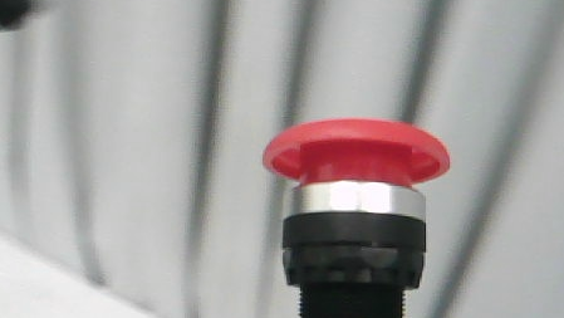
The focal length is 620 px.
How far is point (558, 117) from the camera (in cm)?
47.2
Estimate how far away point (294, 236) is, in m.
0.12
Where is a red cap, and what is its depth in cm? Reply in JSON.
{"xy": [395, 152], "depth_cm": 12.3}
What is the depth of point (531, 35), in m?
0.48
